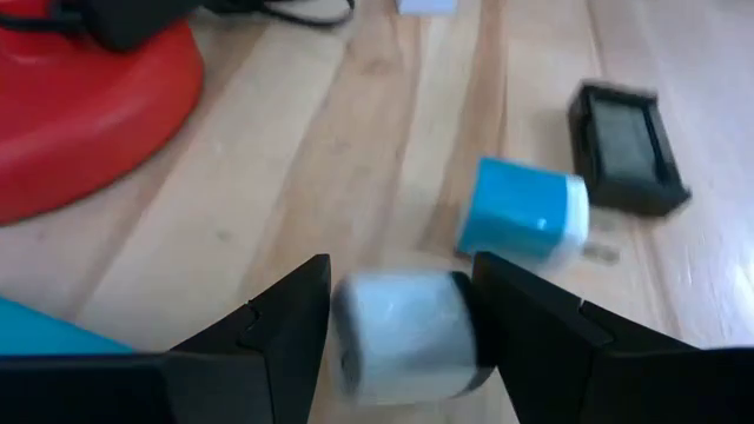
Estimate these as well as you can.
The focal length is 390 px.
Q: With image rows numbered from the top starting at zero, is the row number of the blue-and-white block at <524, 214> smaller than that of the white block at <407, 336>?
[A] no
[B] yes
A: [B] yes
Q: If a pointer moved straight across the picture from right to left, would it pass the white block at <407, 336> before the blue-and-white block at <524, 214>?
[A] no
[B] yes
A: [A] no
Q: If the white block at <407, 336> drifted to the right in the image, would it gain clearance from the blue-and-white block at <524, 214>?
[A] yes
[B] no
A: [B] no
